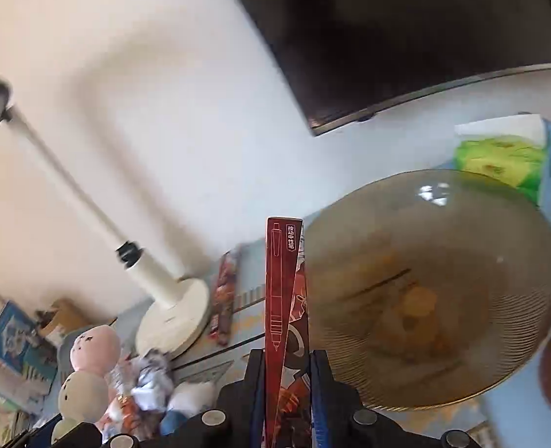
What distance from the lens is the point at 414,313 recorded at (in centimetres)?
26.5

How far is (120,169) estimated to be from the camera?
411 mm

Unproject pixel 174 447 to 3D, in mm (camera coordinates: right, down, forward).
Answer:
(-26, 54, 57)

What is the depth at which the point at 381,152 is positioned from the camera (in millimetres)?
429

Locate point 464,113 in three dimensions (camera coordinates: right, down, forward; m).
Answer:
(0.292, -0.190, 0.391)

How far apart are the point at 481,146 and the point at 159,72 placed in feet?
1.423

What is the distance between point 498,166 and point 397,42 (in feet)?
0.655

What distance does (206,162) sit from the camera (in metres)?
0.423

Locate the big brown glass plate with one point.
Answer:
[477, 238]

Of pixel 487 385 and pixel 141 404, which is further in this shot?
pixel 141 404

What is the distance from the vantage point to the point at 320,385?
92 mm

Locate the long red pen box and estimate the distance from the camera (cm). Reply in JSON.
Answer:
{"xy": [285, 336], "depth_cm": 12.0}

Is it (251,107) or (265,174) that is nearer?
(251,107)

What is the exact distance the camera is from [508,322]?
18.8cm

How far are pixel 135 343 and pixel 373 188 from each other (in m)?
0.456

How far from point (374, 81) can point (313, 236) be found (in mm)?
185

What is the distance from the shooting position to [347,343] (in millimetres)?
255

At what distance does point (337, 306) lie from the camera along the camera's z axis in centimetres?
30.0

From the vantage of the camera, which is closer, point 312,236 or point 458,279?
point 458,279
